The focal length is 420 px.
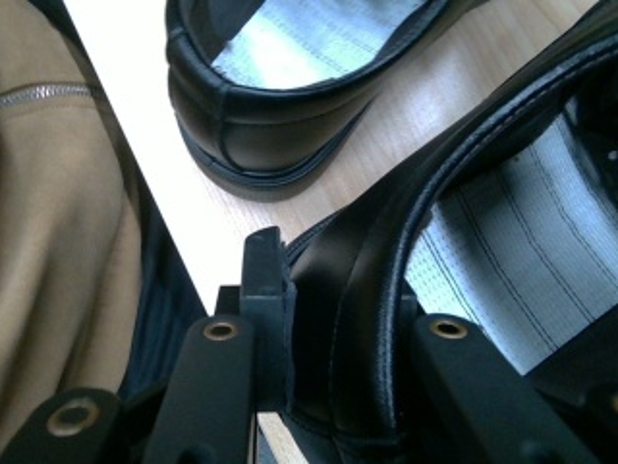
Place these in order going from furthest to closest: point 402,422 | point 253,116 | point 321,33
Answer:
point 321,33
point 253,116
point 402,422

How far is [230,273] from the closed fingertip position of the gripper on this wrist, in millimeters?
116

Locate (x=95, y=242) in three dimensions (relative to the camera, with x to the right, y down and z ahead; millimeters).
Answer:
(-127, 6, 240)

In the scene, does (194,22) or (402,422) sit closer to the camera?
(402,422)

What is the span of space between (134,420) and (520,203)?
0.215 meters

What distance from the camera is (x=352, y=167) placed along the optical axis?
222 mm

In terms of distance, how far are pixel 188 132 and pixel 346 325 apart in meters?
0.115

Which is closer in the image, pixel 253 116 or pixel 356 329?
pixel 356 329

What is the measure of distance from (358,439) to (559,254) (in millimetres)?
194

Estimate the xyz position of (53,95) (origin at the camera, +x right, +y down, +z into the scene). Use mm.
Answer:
(-153, -81, 237)

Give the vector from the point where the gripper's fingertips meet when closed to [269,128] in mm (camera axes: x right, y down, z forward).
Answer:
(-12, -41, 26)

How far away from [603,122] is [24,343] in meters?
0.312

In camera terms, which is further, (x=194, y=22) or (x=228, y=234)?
(x=228, y=234)

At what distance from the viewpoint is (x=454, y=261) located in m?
0.221

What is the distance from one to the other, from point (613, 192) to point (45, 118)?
309mm

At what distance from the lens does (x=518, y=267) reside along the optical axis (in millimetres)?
223

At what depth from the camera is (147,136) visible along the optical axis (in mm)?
221

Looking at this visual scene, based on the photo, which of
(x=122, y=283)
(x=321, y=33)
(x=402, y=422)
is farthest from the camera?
(x=122, y=283)

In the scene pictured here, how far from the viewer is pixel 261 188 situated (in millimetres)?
196

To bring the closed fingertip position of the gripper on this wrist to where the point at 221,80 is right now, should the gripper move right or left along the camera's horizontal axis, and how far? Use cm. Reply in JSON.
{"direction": "left", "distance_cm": 2.5}

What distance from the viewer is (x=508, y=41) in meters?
0.225

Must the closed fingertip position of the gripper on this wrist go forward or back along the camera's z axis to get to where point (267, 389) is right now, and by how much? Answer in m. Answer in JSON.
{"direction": "back", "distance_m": 0.034}

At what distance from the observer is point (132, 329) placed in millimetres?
279

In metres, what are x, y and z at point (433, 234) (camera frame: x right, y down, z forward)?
(0.063, 0.001, 0.221)

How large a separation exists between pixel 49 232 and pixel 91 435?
198 millimetres

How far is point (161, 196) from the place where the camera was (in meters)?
0.221

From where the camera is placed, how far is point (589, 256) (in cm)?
22.5
